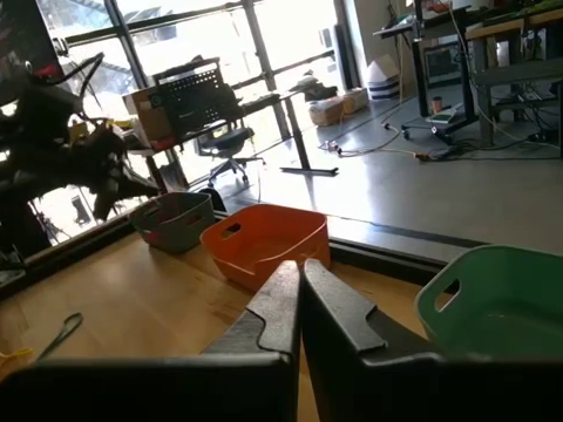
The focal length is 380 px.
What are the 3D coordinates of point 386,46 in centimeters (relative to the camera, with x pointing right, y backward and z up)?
(137.8, -503.8, 217.3)

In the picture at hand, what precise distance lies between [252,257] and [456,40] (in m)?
3.078

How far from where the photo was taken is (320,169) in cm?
346.7

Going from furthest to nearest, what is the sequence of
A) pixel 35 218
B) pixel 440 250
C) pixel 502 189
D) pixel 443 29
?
pixel 443 29 → pixel 502 189 → pixel 440 250 → pixel 35 218

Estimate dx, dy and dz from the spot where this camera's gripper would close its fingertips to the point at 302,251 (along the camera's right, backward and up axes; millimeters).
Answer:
(14, -274, -22)

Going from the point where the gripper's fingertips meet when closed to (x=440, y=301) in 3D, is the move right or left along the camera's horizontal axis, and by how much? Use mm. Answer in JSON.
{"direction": "right", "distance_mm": 114}

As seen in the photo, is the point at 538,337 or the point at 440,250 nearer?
the point at 538,337

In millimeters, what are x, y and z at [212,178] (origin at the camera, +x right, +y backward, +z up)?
(-690, -3781, 323)

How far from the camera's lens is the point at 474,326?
0.954ft

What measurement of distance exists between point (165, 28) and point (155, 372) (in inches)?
168.81

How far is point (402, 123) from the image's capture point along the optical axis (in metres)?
4.010

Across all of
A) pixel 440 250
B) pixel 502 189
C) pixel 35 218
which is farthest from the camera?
pixel 502 189

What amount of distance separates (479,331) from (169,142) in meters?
2.256

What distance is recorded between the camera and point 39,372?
0.106ft

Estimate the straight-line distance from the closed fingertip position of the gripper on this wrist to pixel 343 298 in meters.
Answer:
0.031

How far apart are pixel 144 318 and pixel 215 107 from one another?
7.181 feet

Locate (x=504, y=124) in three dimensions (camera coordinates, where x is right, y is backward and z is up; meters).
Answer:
(1.802, -3.114, 0.697)

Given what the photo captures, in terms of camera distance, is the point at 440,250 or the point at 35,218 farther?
the point at 440,250

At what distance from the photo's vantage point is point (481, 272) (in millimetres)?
291

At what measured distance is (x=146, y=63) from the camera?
3648 mm

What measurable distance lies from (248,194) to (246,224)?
9.930 feet

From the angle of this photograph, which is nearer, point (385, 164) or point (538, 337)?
point (538, 337)

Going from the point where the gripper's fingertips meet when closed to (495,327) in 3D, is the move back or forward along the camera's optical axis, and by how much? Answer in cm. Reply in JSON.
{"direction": "forward", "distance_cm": 17.7}

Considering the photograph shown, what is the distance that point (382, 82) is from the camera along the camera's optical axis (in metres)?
4.970

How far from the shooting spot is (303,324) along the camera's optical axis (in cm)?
8.7

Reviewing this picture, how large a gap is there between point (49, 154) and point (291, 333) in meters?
0.572

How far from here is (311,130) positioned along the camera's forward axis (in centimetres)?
488.7
